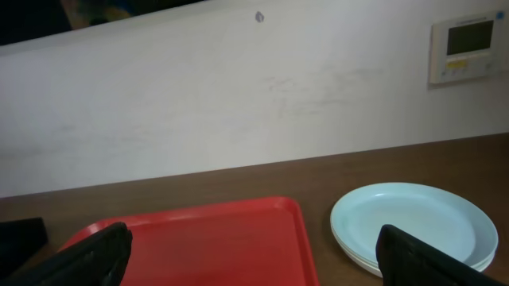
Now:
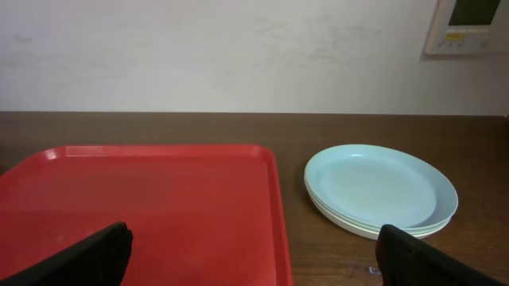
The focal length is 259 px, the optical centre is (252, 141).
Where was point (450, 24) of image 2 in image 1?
[448, 53]
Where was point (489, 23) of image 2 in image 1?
[488, 46]
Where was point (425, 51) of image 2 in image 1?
[430, 81]
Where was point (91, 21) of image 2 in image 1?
[122, 103]
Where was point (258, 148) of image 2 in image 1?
[282, 200]
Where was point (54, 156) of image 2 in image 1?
[96, 229]
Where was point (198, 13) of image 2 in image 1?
[212, 82]
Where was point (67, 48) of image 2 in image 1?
[103, 129]
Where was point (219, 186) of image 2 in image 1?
[249, 243]
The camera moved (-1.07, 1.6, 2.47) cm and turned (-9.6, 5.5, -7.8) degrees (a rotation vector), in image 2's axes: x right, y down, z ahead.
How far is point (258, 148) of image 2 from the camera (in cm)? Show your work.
In image 1: (282, 200)
Lens distortion: small
Without the rotation = (282, 200) rotated by (9.6, -5.5, 7.8) degrees = (251, 157)
Disparity in y = 157 - 148 = 9 px, too small to triangulate
Estimated depth ≈ 44.8 cm
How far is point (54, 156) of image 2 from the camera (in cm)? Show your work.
In image 1: (96, 229)
Lens distortion: small
Without the rotation = (96, 229) rotated by (9.6, -5.5, 7.8) degrees = (58, 163)
Disparity in y = 163 - 156 = 7 px, too small to triangulate
Estimated depth ≈ 44.7 cm
